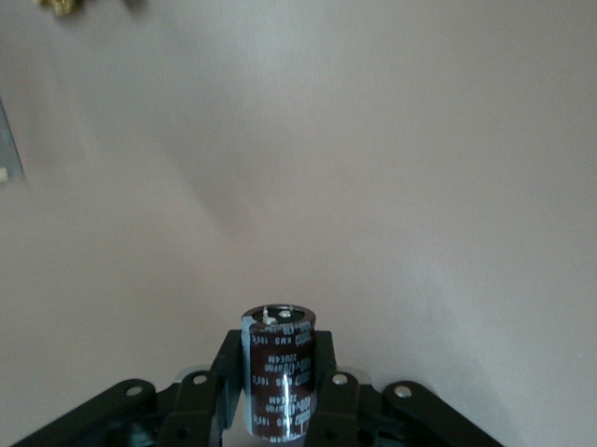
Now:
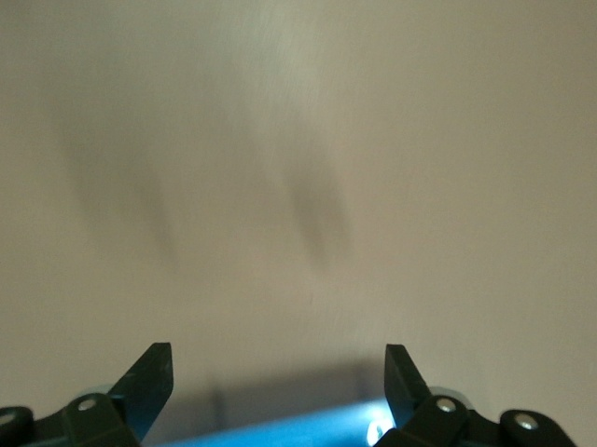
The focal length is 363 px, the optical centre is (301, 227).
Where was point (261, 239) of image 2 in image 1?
hidden
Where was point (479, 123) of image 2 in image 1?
[442, 190]
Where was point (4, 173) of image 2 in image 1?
[99, 320]
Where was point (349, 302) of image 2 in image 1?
[368, 349]
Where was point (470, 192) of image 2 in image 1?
[446, 247]
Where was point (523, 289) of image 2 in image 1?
[507, 309]
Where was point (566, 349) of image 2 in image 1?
[553, 346]
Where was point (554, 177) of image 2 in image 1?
[517, 216]
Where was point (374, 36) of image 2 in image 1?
[336, 144]
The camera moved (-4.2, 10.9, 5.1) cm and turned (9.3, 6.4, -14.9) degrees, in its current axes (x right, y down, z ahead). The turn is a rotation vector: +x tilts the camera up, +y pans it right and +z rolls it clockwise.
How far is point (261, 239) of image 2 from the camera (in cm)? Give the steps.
Match in image 1: hidden, so can't triangulate
Estimated depth ≈ 23.2 cm
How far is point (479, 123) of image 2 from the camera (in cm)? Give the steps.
Match in image 1: (442, 190)
Lens distortion: small
With the camera's turn undone = (442, 190) rotated by (-9.3, -6.4, 14.9) degrees = (395, 280)
Disparity in y = 280 − 123 = 157 px
Pixels from centre = 280 − 227 = 53 px
Depth = (focal length × move down − pixels from centre × move ahead) ÷ disparity = (363 × 10.9 − 53 × 5.1) ÷ 157 = (3956.7 − 270.3) ÷ 157 = 3686.4 ÷ 157 = 23.5 cm
